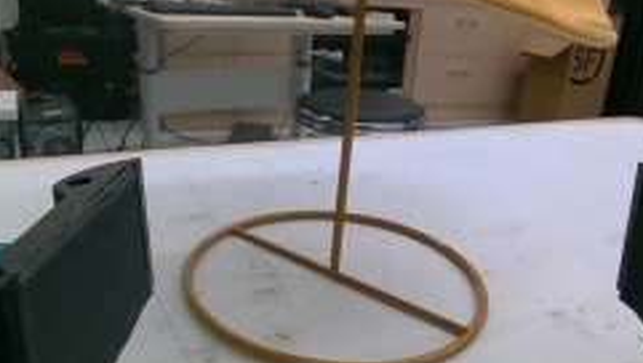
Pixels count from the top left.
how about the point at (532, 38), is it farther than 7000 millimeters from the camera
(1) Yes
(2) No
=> (2)
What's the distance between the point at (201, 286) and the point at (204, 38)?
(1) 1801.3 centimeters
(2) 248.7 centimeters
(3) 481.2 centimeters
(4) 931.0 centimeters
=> (2)
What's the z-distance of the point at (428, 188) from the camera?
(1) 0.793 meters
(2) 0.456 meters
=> (2)
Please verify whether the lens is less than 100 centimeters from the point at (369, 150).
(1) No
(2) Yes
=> (2)
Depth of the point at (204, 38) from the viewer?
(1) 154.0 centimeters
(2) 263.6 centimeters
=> (2)
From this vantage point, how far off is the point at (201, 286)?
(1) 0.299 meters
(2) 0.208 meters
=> (1)
